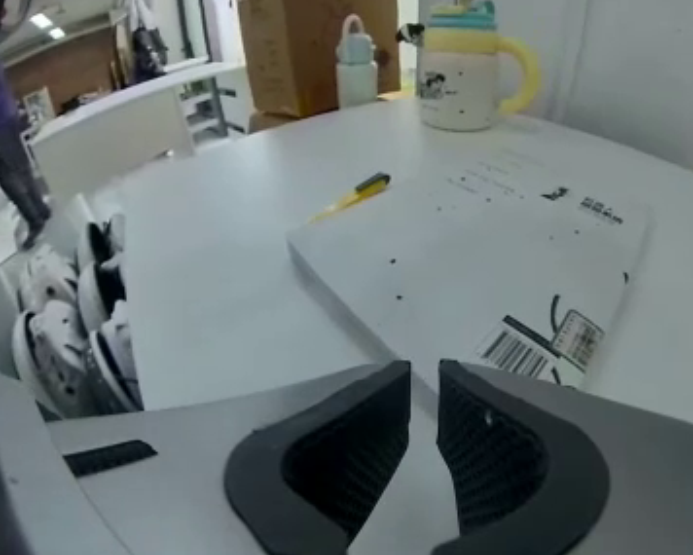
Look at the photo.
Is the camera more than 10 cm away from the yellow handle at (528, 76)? Yes
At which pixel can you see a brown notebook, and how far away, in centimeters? I can't answer that: there isn't a brown notebook in the photo.
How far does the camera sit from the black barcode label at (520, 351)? That's 12.0 cm.
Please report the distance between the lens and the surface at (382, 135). It's roughly 37.2 cm from the lens.
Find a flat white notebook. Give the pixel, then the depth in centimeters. (468, 240), 17.8 cm
